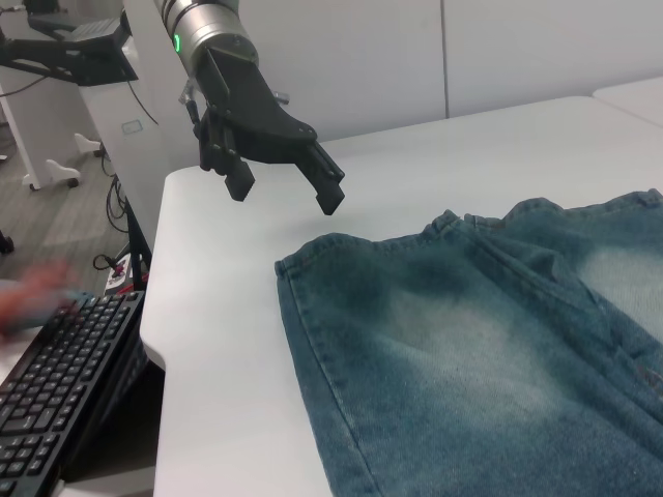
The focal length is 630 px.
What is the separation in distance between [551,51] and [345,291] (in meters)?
0.54

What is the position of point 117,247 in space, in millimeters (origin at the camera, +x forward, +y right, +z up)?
(2278, -796, 11)

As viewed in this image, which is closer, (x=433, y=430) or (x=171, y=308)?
(x=433, y=430)

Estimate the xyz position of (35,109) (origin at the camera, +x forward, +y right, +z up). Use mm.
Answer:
(2766, -1320, 620)

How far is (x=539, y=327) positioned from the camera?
0.42 meters

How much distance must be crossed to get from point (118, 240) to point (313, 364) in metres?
2.07

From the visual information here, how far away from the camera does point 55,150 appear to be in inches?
115.30

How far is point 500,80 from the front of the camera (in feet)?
2.83

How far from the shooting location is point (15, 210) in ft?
9.10

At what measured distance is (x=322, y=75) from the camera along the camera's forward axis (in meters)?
0.81

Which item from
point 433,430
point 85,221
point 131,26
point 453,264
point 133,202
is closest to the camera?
point 433,430

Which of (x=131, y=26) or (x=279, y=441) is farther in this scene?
(x=131, y=26)

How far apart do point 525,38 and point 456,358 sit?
58.3cm

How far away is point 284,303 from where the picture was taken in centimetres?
50.1

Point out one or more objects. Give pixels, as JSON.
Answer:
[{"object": "black keyboard", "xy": [62, 382]}]

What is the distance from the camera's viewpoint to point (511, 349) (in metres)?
0.41

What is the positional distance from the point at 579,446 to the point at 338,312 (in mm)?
202

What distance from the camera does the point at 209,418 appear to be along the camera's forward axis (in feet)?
1.30
